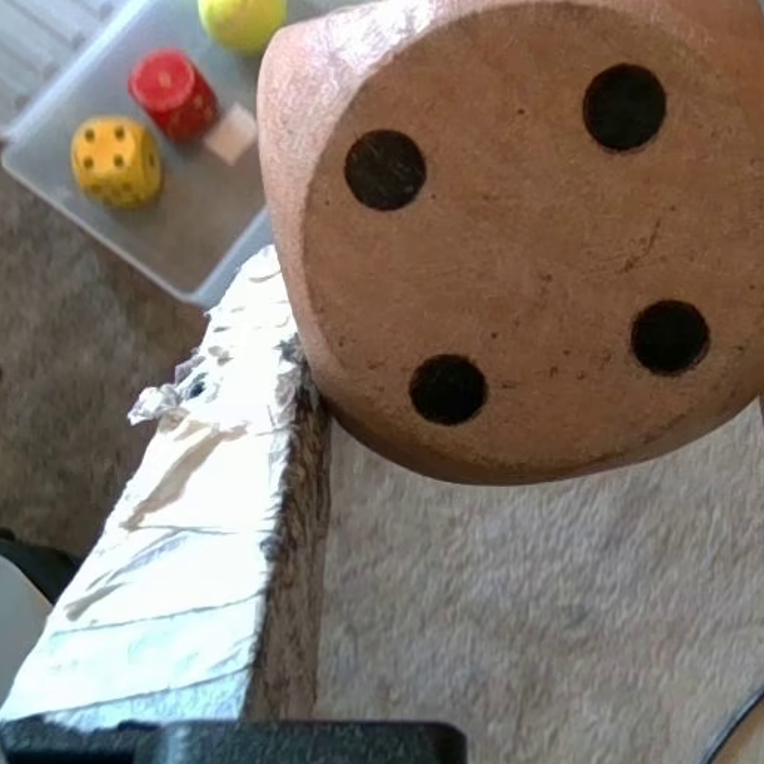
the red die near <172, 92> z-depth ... 27.9 inches
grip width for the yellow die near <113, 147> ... 2.4 inches
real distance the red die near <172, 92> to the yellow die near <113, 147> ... 2.4 inches
